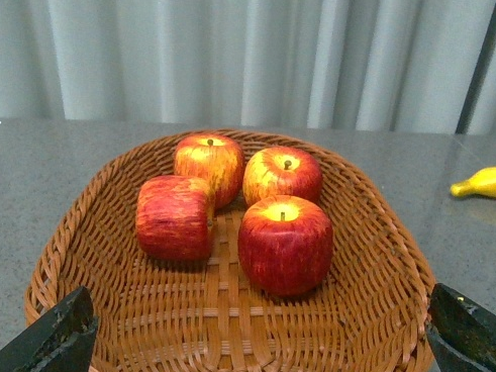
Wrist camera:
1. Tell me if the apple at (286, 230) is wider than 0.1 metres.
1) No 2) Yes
1
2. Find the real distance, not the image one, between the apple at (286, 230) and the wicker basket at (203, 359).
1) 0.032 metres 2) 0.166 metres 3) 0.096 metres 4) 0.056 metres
3
